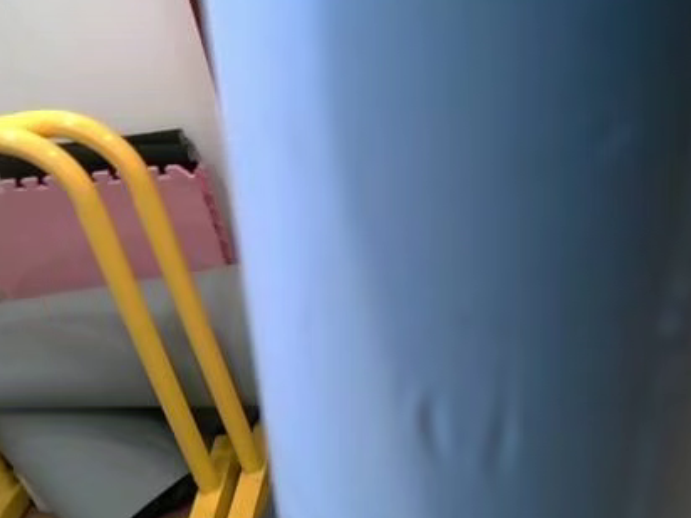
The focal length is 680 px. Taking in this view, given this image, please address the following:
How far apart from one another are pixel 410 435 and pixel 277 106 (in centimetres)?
2.7

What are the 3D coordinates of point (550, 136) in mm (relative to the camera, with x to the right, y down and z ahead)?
(13, -8, 44)

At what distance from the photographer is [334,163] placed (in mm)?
50

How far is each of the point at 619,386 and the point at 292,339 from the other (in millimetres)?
26

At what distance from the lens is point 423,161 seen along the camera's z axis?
0.152 ft

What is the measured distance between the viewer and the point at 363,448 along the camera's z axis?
0.179 feet

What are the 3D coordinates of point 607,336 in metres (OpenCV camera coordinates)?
(0.018, 0.005, 0.046)

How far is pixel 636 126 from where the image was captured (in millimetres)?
43

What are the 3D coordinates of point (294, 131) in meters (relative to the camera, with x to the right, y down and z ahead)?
(-0.004, -0.009, 0.051)

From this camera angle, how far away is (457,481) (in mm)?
50

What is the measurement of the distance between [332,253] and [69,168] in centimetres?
85.5

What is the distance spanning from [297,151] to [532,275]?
20 mm

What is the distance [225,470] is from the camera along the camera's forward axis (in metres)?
1.108

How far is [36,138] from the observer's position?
2.737 feet

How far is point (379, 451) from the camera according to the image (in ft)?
0.174

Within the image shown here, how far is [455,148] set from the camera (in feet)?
0.148

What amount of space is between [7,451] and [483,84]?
1.199m
